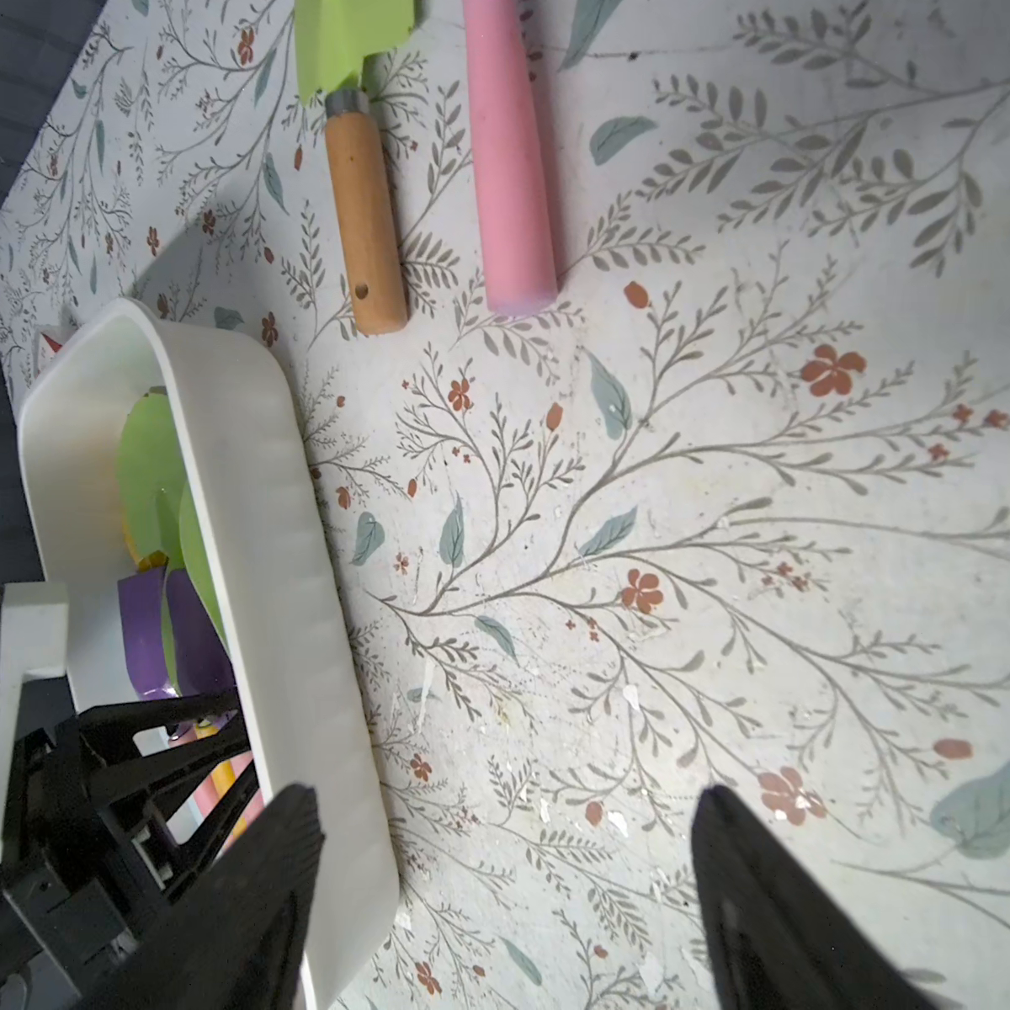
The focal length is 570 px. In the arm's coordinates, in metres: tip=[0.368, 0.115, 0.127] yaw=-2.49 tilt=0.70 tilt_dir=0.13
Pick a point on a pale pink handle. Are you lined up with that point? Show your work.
Pale pink handle: pixel (511, 187)
Going straight down, the gripper lands at: (721, 617)
Offset right in the picture ≈ -0.069 m
Offset up in the picture ≈ 0.132 m
Picture right, in the arm's axes = (cos(yaw), sin(yaw)) = (cos(-2.49), sin(-2.49)) = (-0.795, -0.606)
Picture up, in the arm's axes = (-sin(yaw), cos(yaw)) = (0.606, -0.795)
Move = offset right × picture right + offset up × picture up = -0.069 × (-0.795, -0.606) + 0.132 × (0.606, -0.795) = (0.135, -0.063) m
Goal = tip + move = (0.368, 0.115) + (0.135, -0.063) = (0.503, 0.052) m
Distance to move = √(0.135² + (-0.063)²) = 0.149 m
Lined up (within 0.02 m)? 0.149 ≥ 0.02, so no
